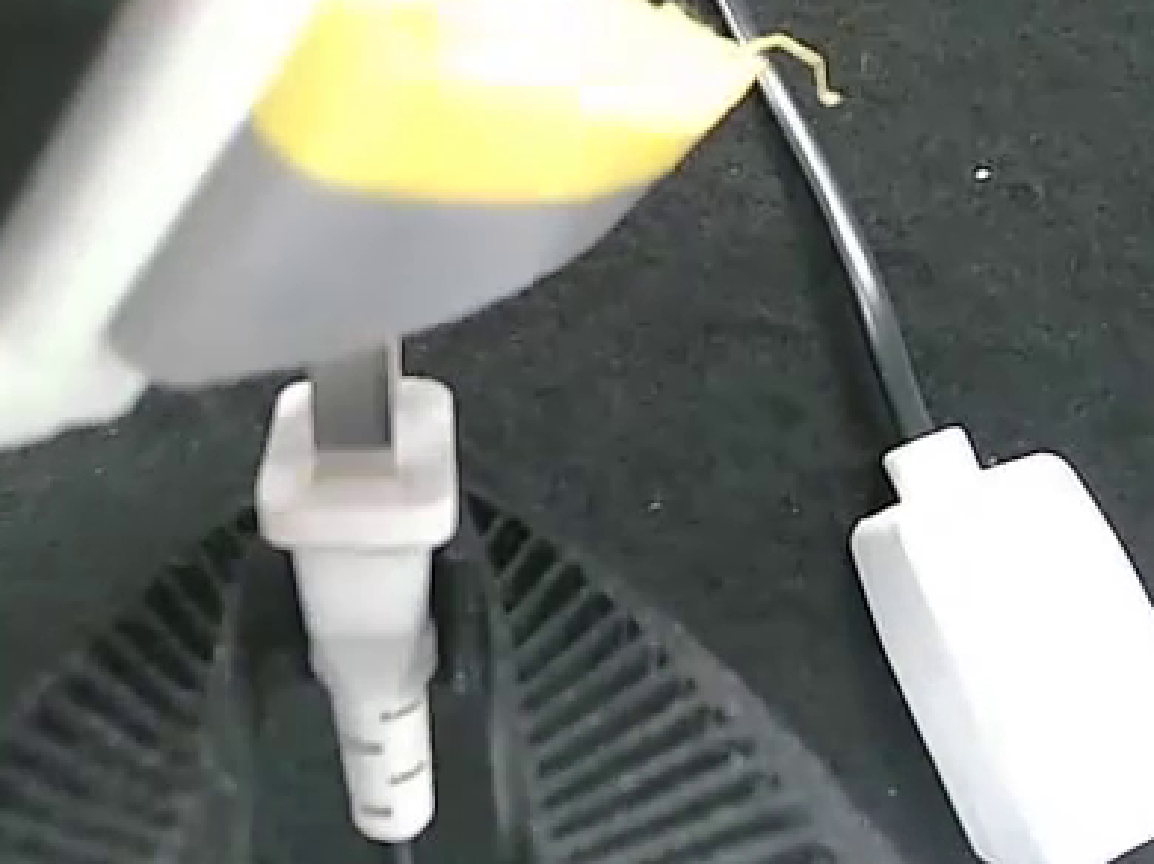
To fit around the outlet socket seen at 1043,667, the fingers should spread 3.3 centimeters.
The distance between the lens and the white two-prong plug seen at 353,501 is 10.9 centimeters.
